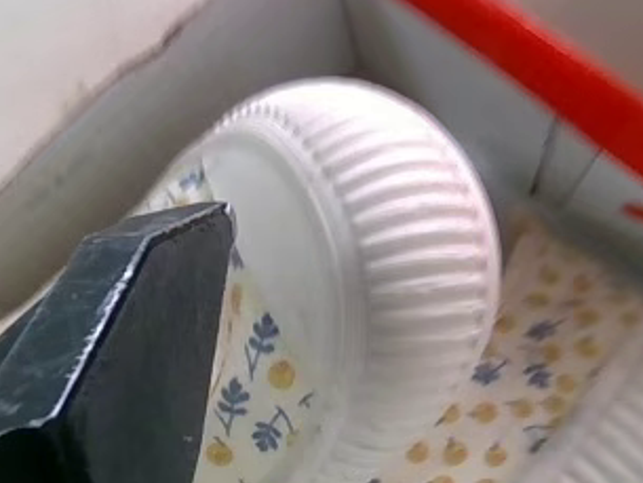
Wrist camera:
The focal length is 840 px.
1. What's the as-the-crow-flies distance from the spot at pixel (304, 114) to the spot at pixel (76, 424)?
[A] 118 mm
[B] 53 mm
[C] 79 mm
C
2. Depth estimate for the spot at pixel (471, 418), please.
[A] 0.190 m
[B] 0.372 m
A
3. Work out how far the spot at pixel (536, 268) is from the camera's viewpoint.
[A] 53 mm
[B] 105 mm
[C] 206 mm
C
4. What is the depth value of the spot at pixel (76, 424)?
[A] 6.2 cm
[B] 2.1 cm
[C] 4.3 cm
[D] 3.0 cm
A
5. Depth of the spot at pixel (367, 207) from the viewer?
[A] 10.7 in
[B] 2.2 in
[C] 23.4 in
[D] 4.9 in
D
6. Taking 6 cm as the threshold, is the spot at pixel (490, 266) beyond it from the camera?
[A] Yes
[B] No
A
